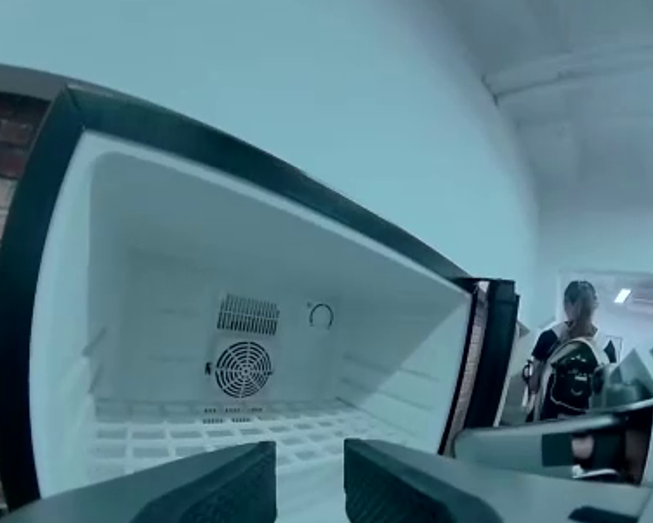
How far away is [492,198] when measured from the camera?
49.72 inches

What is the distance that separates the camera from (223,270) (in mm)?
324

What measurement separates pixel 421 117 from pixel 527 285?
1.730m

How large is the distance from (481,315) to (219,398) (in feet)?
1.165

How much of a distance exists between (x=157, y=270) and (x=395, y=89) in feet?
2.702

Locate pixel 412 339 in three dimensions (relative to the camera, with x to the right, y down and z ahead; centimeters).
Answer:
(11.7, 10.2, 33.5)

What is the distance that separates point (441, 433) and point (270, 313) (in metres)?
0.281

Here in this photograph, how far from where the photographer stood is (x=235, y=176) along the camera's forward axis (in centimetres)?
13.4

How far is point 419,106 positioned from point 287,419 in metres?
0.979

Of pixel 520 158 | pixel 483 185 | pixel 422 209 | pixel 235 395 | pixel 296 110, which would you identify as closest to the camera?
pixel 235 395

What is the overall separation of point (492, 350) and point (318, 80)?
0.621 m

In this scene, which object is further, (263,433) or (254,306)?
(254,306)

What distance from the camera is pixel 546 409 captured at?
0.799 meters

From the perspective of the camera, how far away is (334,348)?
424 millimetres

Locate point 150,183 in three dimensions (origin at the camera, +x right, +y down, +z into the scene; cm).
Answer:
(-8.8, -4.3, 12.0)

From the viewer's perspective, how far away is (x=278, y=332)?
0.366 metres

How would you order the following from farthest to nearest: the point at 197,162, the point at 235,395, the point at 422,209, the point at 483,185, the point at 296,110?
1. the point at 483,185
2. the point at 422,209
3. the point at 296,110
4. the point at 235,395
5. the point at 197,162

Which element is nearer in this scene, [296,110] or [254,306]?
[254,306]

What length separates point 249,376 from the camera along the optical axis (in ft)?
1.069

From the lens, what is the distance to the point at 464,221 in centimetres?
100.8

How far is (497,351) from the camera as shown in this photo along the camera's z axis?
0.896 ft

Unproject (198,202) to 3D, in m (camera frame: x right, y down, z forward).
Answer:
(-0.074, -0.037, 0.146)

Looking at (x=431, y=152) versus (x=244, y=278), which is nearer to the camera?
(x=244, y=278)
